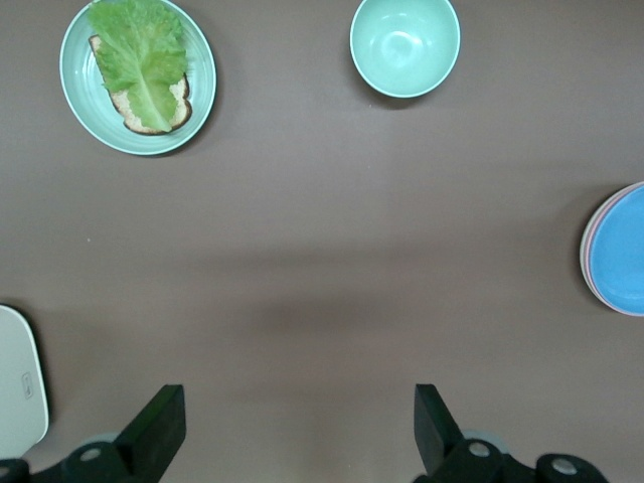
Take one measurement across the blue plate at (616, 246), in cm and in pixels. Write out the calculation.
True size ≈ 16.1 cm
Opposite edges: (615, 202), (615, 310)
Size in pixels = 310 − 202 = 108 px
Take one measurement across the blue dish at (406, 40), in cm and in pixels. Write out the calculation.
True size ≈ 13.3 cm
Opposite edges: (350, 48), (459, 48)
Size in pixels = 459 − 350 = 109 px
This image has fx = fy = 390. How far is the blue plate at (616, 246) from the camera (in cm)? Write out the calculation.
Distance = focal length × true size / size in pixels = 390 × 16.1 / 108 = 58.1 cm
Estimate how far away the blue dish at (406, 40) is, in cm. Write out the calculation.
Distance = focal length × true size / size in pixels = 390 × 13.3 / 109 = 47.6 cm
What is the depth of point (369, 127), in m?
0.542
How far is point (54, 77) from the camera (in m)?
0.525
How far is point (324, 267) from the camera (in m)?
0.577
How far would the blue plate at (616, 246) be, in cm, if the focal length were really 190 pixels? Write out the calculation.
Distance = focal length × true size / size in pixels = 190 × 16.1 / 108 = 28.3 cm
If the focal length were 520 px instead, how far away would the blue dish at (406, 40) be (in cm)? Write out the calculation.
Distance = focal length × true size / size in pixels = 520 × 13.3 / 109 = 63.4 cm
